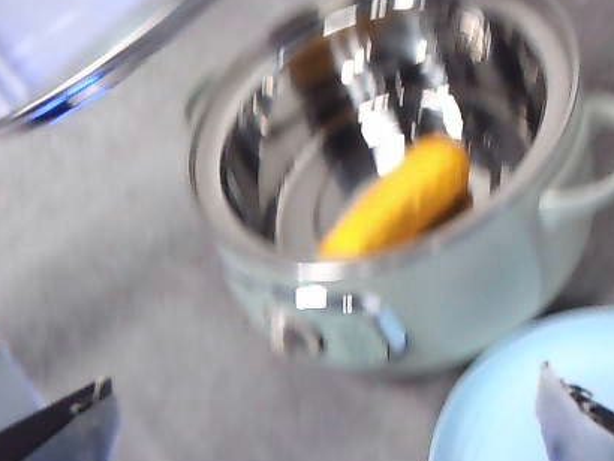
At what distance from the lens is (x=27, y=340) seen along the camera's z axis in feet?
1.918

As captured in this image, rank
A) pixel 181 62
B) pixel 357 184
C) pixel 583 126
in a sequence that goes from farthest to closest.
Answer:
pixel 181 62, pixel 357 184, pixel 583 126

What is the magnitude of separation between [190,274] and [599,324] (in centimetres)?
32.1

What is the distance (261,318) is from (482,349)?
0.135m

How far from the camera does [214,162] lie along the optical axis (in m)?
0.442

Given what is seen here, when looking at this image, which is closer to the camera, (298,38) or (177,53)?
(298,38)

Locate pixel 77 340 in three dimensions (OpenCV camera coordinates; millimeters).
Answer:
(-190, 92, 565)

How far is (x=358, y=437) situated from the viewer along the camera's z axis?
0.426m

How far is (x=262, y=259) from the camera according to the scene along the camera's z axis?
0.368 meters

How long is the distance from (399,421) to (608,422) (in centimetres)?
32.7

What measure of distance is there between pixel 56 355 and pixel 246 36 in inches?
15.28

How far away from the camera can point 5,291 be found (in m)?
0.633

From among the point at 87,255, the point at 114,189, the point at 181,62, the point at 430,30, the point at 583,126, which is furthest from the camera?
the point at 181,62

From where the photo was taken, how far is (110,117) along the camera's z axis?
0.744 m

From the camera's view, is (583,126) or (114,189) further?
(114,189)

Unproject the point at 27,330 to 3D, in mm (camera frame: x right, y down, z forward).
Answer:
(-241, 87, 592)

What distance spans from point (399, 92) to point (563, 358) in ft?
0.721

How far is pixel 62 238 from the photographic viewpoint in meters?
0.651

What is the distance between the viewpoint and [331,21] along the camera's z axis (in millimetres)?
465

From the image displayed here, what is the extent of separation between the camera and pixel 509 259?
35.3 cm

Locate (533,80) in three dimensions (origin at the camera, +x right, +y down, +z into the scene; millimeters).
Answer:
(132, -88, 395)

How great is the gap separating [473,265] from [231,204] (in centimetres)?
16.4

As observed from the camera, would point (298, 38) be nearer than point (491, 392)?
No
